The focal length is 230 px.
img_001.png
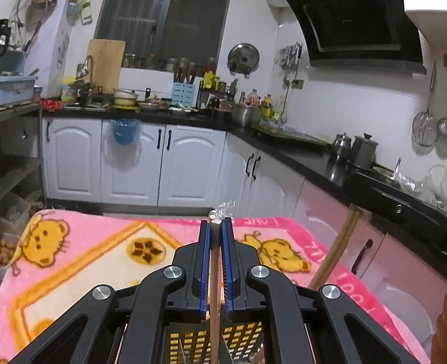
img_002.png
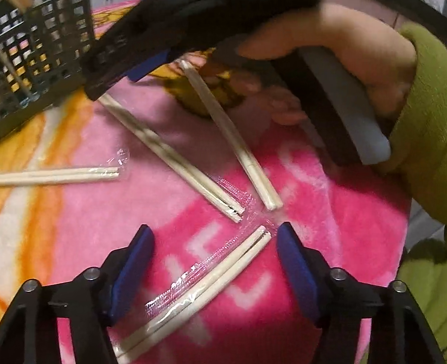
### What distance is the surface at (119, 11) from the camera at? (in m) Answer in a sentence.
It's roughly 0.42 m from the lens.

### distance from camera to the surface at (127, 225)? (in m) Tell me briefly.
Depth: 0.12 m.

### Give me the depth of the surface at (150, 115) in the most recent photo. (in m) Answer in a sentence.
The camera is 0.18 m from the surface at (150, 115) in the most recent photo.

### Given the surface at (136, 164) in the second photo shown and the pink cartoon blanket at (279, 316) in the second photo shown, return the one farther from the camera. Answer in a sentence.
The surface at (136, 164) in the second photo shown is the more distant one.

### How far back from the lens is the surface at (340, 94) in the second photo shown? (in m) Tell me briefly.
0.10 m.

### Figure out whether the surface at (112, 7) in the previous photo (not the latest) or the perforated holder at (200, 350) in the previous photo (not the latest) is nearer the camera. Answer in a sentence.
It looks like the perforated holder at (200, 350) in the previous photo (not the latest) is nearer.

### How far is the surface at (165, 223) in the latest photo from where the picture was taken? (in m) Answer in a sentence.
The depth is 0.12 m.

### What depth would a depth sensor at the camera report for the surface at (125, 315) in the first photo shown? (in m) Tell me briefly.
Roughly 0.06 m.

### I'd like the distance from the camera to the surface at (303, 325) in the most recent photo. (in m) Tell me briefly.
About 0.10 m.

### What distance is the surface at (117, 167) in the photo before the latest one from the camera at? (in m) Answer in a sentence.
The camera is 1.38 m from the surface at (117, 167) in the photo before the latest one.

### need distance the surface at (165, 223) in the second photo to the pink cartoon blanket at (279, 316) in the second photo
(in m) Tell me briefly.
Looks like 0.08 m.

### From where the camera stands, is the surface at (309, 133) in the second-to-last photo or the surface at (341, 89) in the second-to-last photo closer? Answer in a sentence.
It's the surface at (341, 89) in the second-to-last photo.

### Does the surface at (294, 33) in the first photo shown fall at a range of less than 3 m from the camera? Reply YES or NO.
YES

